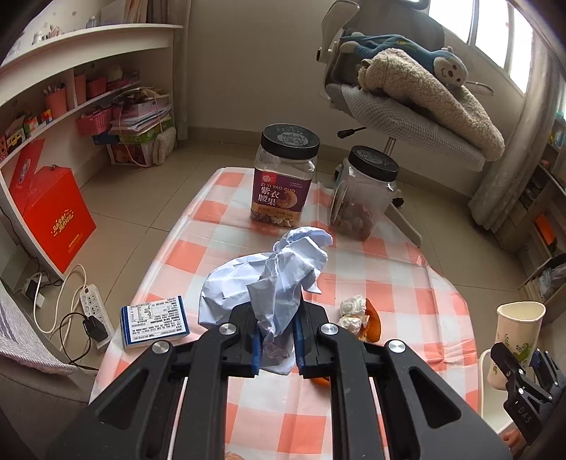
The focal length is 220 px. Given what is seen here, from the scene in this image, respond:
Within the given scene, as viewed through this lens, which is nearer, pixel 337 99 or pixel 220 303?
pixel 220 303

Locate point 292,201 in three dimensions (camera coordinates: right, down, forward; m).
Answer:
(0.023, -0.055, 0.362)

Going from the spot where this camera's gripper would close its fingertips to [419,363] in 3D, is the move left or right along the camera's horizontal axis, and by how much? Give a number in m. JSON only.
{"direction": "right", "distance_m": 0.046}

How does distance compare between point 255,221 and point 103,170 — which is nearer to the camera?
point 255,221

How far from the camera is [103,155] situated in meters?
0.92

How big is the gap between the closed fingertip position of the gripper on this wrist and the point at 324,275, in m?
0.23

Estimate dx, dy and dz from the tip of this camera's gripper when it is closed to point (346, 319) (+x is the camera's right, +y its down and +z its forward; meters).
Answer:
(0.091, 0.079, 0.136)

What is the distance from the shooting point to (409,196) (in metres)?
1.10

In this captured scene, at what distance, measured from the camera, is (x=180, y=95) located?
91.2cm

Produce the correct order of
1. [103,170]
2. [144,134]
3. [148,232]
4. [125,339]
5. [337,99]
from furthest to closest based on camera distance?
[103,170]
[144,134]
[148,232]
[337,99]
[125,339]

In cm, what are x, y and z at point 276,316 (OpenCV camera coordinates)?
(-0.1, 3.5, 8.9)

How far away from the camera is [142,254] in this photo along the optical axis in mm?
619

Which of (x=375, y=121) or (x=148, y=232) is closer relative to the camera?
(x=375, y=121)

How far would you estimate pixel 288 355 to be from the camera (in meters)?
0.10

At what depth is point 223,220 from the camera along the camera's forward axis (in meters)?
0.40

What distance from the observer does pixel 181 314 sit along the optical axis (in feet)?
0.82

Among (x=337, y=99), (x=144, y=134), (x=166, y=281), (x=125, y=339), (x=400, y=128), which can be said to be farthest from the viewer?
(x=144, y=134)

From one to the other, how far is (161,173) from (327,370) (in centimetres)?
111.6

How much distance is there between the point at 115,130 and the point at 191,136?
509 mm

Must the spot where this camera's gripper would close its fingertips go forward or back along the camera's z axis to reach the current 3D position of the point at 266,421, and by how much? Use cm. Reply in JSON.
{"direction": "forward", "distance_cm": 5.6}

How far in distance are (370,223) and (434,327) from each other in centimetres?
23.6

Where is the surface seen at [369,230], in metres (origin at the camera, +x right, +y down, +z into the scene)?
(0.181, -0.008, 0.407)

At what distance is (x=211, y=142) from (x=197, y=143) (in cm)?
8.4

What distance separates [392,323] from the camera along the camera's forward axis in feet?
0.97

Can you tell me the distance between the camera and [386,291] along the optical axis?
1.105 ft

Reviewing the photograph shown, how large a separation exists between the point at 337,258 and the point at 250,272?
291mm

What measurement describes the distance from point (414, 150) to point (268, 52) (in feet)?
3.24
